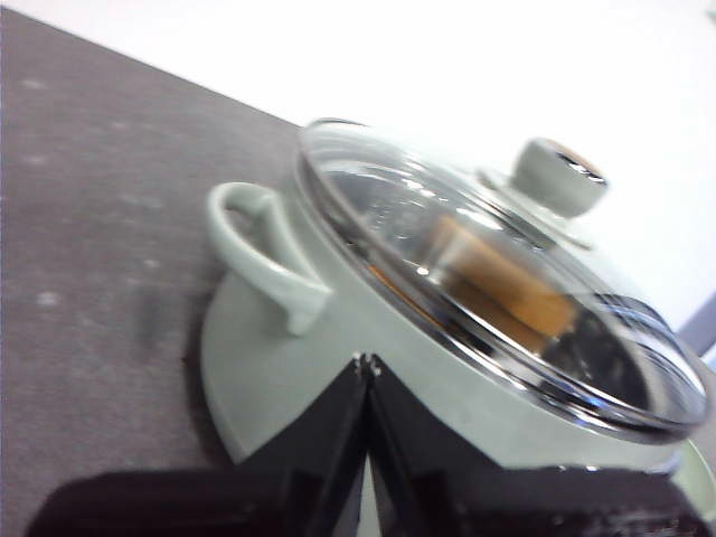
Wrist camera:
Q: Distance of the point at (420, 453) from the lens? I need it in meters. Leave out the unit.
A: 0.083
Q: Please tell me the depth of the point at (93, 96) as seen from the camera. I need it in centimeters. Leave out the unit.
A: 50.2
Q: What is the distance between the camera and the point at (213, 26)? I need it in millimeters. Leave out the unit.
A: 660
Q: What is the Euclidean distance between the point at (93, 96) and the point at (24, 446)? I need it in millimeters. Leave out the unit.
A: 400
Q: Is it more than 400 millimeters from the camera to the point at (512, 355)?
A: No.
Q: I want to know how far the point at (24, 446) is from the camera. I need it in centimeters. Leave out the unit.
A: 21.1
